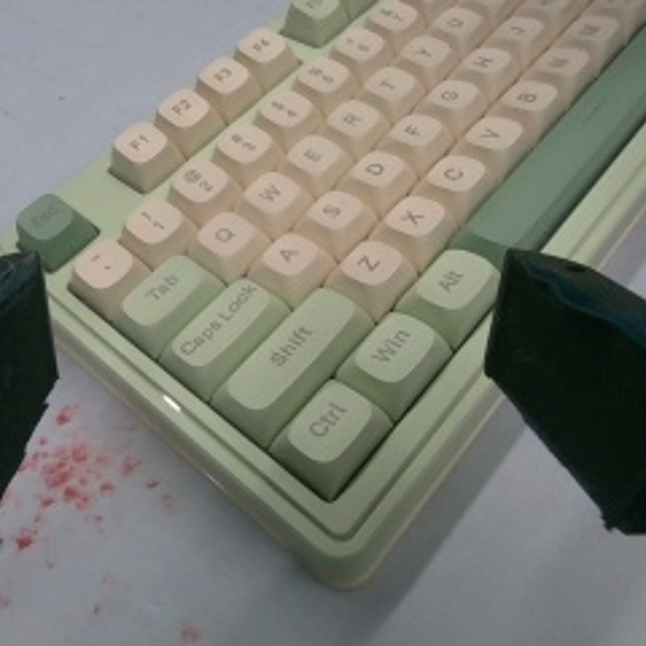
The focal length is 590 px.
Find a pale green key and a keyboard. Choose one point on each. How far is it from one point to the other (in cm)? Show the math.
Pale green key: at (324, 448), depth: about 12.3 cm
Keyboard: at (402, 138), depth: about 16.9 cm
Offset across the image: about 8.5 cm
Depth offset = 16.9 - 12.3 = 4.6 cm
Total distance = sqrt(offset across the image^2 + depth offset^2) = sqrt(8.5^2 + 4.6^2) = 9.7 cm
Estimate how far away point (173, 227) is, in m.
0.163
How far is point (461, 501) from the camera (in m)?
0.138
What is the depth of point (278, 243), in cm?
15.6
